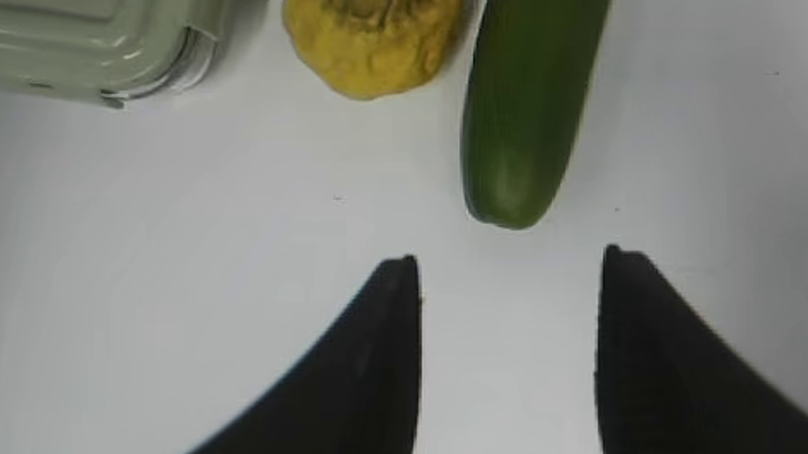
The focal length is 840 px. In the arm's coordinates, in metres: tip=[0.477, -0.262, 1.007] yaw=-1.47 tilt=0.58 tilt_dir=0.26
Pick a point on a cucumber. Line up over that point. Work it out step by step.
Cucumber: at (552, 12)
Spot straight below the gripper: (555, 276)
Gap right in the image ≈ 0.002 m
Gap up in the image ≈ 0.098 m
Image right, in the arm's axes = (cos(yaw), sin(yaw)) = (cos(-1.47), sin(-1.47)) = (0.101, -0.995)
Image up, in the arm's axes = (-sin(yaw), cos(yaw)) = (0.995, 0.101)
Move = gap right * image right + gap up * image up = 0.002 * (0.101, -0.995) + 0.098 * (0.995, 0.101) = (0.098, 0.008) m
Goal = tip + move = (0.477, -0.262) + (0.098, 0.008) = (0.575, -0.254) m
Length of the move = sqrt(0.098^2 + 0.008^2) = 0.098 m
Lined up to begin with (within 0.02 m)? 0.098 >= 0.02, so no
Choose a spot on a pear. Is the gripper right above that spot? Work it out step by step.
Pear: at (376, 12)
Spot straight below the gripper: (555, 276)
Gap right in the image ≈ -0.059 m
Gap up in the image ≈ 0.093 m
Image right, in the arm's axes = (cos(yaw), sin(yaw)) = (cos(-1.47), sin(-1.47)) = (0.101, -0.995)
Image up, in the arm's axes = (-sin(yaw), cos(yaw)) = (0.995, 0.101)
Move = gap right * image right + gap up * image up = -0.059 * (0.101, -0.995) + 0.093 * (0.995, 0.101) = (0.087, 0.068) m
Goal = tip + move = (0.477, -0.262) + (0.087, 0.068) = (0.564, -0.194) m
Length of the move = sqrt(0.087^2 + 0.068^2) = 0.110 m
Lined up (within 0.02 m)? 0.110 >= 0.02, so no
